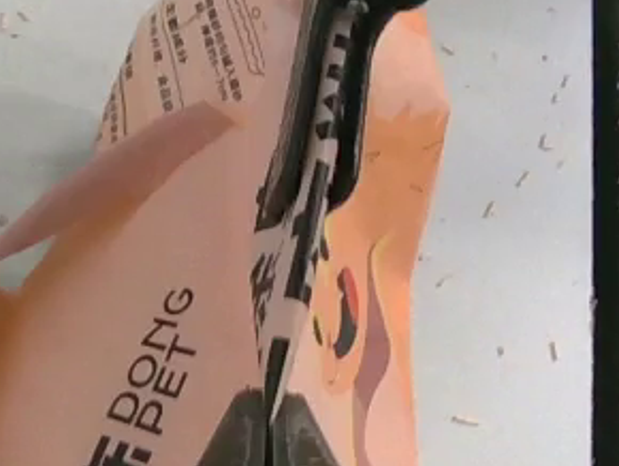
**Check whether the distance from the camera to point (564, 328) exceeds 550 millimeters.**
No.

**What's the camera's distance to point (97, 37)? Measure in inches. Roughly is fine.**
About 12 inches.

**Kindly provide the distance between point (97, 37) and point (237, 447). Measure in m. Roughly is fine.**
About 0.25 meters.

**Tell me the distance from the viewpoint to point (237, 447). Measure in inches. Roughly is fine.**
About 3 inches.

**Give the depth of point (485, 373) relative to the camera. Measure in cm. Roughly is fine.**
About 34 centimeters.

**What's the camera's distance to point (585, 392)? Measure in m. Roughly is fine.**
About 0.35 meters.

